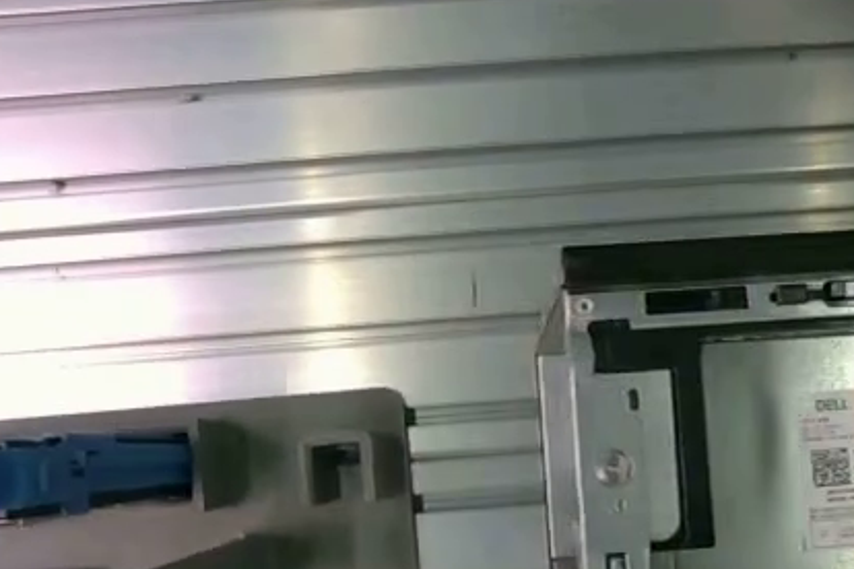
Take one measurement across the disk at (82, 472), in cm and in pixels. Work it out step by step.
Actual size: about 2.5 cm
Opposite edges: (79, 433), (86, 513)
Size in pixels = sqrt((86 - 79)^2 + (513 - 433)^2) = 80 px
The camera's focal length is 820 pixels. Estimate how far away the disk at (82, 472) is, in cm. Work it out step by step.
Distance = focal length * actual size / size in pixels = 820 * 2.5 / 80 = 25.6 cm
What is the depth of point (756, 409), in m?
0.220
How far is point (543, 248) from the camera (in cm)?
38.2
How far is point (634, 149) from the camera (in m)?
0.385
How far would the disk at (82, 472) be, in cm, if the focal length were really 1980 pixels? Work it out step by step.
Distance = focal length * actual size / size in pixels = 1980 * 2.5 / 80 = 61.9 cm
